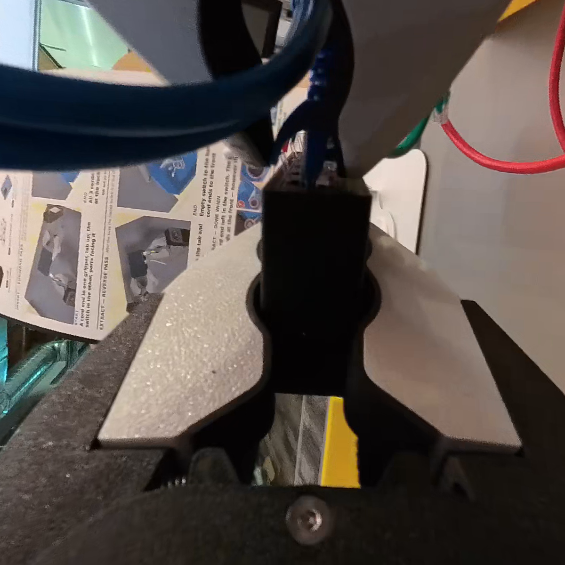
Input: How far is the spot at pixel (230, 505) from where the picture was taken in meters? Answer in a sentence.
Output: From where the picture was taken, the spot at pixel (230, 505) is about 0.054 m away.
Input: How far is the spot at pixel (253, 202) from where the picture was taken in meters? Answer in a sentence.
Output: From where the picture was taken, the spot at pixel (253, 202) is about 0.387 m away.
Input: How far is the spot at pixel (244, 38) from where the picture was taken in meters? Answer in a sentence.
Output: From where the picture was taken, the spot at pixel (244, 38) is about 0.066 m away.
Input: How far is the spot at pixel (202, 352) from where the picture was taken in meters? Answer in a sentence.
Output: From where the picture was taken, the spot at pixel (202, 352) is about 0.081 m away.
